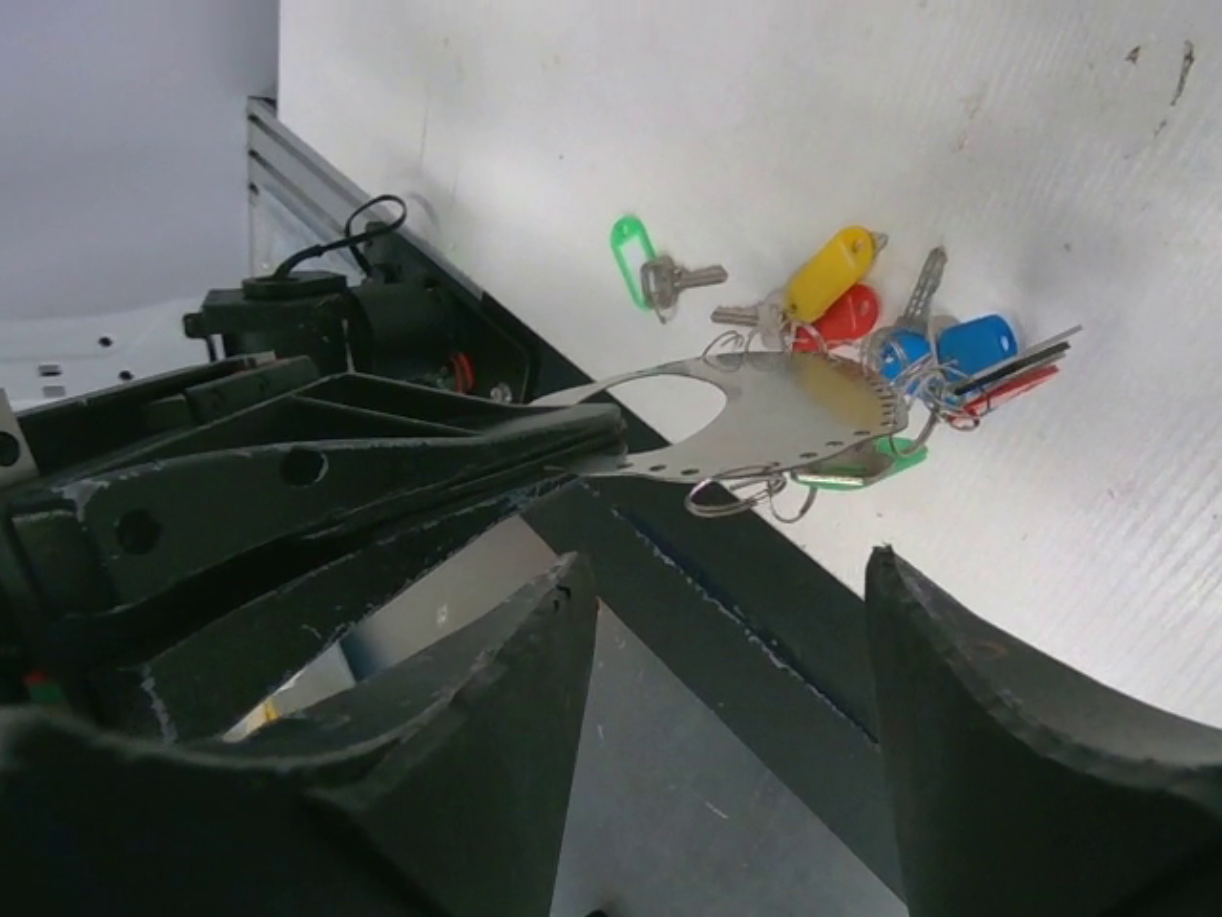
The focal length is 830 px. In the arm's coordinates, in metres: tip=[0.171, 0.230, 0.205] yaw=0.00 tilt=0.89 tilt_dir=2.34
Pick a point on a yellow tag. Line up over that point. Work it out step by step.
Yellow tag: pixel (827, 272)
Where the gripper would land: (1090, 399)
Gap right in the picture ≈ -0.104 m
Gap up in the picture ≈ 0.041 m
Picture right, in the arm's axes = (cos(yaw), sin(yaw)) = (cos(0.00), sin(0.00)) = (1.000, 0.000)
Picture up, in the arm's axes = (-sin(yaw), cos(yaw)) = (0.000, 1.000)
Move = gap right · picture right + gap up · picture up = -0.104 · (1.000, 0.000) + 0.041 · (0.000, 1.000) = (-0.104, 0.041) m
New position = tip + move = (0.171, 0.230) + (-0.104, 0.041) = (0.067, 0.271) m
Distance to move = √((-0.104)² + 0.041²) = 0.112 m
Lined up already (within 0.02 m)? 0.112 ≥ 0.02, so no
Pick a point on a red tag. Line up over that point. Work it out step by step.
Red tag: pixel (852, 314)
Where the gripper would land: (1090, 399)
Gap right in the picture ≈ -0.100 m
Gap up in the picture ≈ 0.023 m
Picture right, in the arm's axes = (cos(yaw), sin(yaw)) = (cos(0.00), sin(0.00)) = (1.000, 0.000)
Picture up, in the arm's axes = (-sin(yaw), cos(yaw)) = (0.000, 1.000)
Move = gap right · picture right + gap up · picture up = -0.100 · (1.000, 0.000) + 0.023 · (0.000, 1.000) = (-0.100, 0.023) m
New position = tip + move = (0.171, 0.230) + (-0.100, 0.023) = (0.071, 0.253) m
Distance to move = √((-0.100)² + 0.023²) = 0.103 m
Lined up already (within 0.02 m)? 0.103 ≥ 0.02, so no
